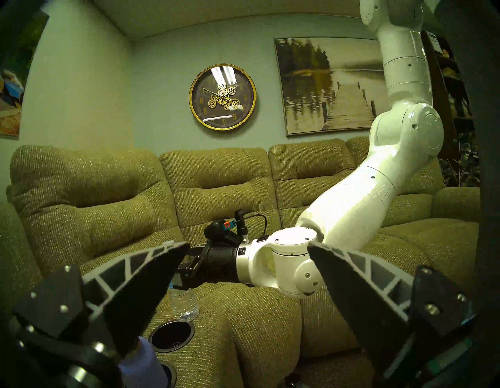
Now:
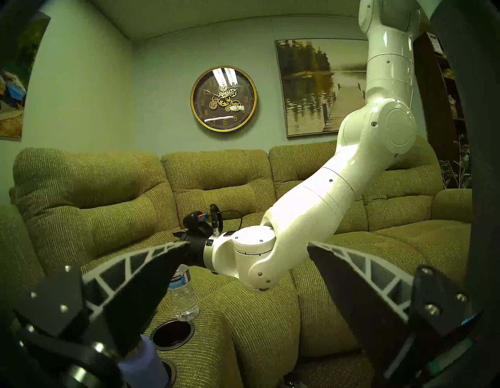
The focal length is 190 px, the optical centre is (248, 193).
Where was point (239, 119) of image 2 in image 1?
[238, 118]
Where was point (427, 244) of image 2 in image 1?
[428, 242]
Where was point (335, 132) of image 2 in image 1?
[336, 131]
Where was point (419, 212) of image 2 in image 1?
[420, 211]
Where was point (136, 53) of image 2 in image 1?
[135, 52]
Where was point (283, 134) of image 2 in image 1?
[282, 132]
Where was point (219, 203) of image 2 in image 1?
[218, 202]
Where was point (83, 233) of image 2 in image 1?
[80, 232]
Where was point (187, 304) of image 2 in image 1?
[186, 304]
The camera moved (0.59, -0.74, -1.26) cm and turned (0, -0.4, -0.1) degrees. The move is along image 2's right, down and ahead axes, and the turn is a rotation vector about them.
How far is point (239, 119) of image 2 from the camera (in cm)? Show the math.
In image 1: (238, 118)
Lens distortion: small
With the camera's turn undone = (238, 118) rotated by (0, 0.4, 0.1) degrees = (239, 118)
Parallax in y = 118 - 119 = -1 px, too small to triangulate
Depth by eye ≈ 166.3 cm
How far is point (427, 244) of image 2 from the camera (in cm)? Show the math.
In image 1: (428, 242)
Lens distortion: too large to triangulate
Depth by eye ≈ 74.8 cm
